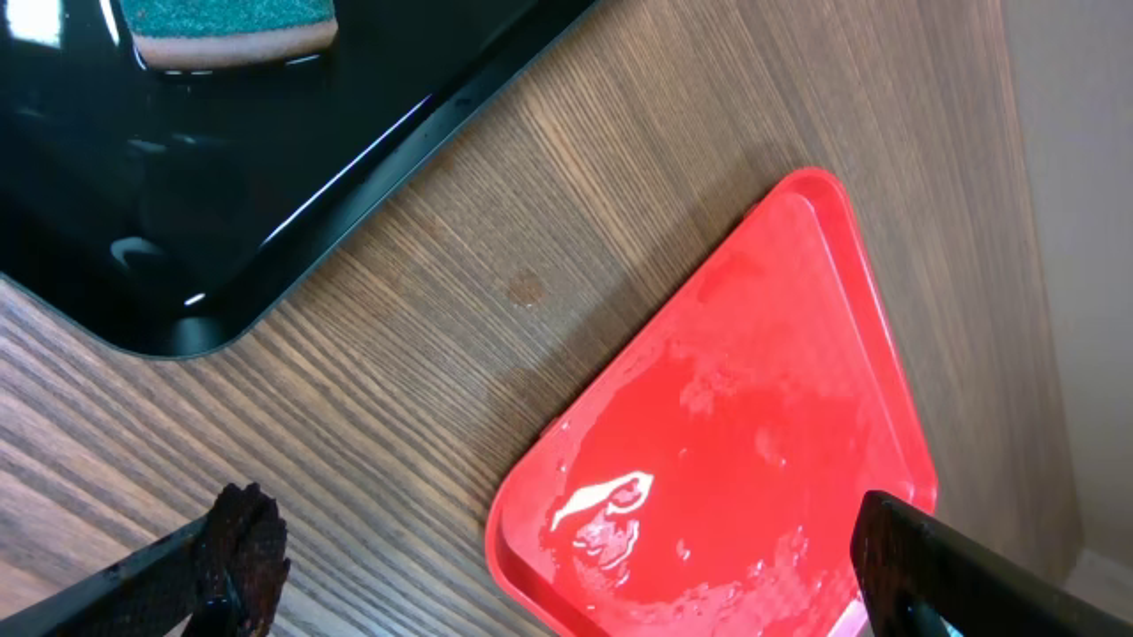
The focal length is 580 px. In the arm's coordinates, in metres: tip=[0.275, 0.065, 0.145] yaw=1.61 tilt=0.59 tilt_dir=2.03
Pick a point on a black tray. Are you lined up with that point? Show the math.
Black tray: pixel (266, 195)
Going straight down, the gripper lands at: (357, 323)
Gap right in the image ≈ -0.028 m
Gap up in the image ≈ 0.050 m
Image right, in the arm's axes = (cos(yaw), sin(yaw)) = (cos(1.61), sin(1.61)) = (-0.039, 0.999)
Image up, in the arm's axes = (-sin(yaw), cos(yaw)) = (-0.999, -0.039)
Move = gap right · image right + gap up · image up = -0.028 · (-0.039, 0.999) + 0.050 · (-0.999, -0.039) = (-0.049, -0.030) m
Goal = tip + move = (0.275, 0.065) + (-0.049, -0.030) = (0.226, 0.035) m
Distance to move = √((-0.049)² + (-0.030)²) = 0.057 m
Lined up (within 0.02 m)? 0.057 ≥ 0.02, so no
